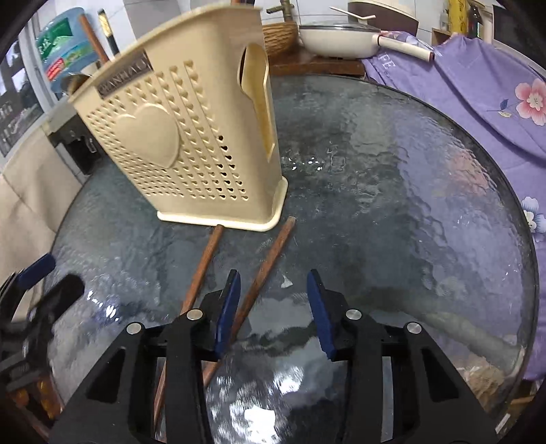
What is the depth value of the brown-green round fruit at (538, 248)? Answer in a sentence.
I can't find the brown-green round fruit in this picture.
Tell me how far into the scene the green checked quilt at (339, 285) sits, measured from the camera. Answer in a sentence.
I can't spot any green checked quilt.
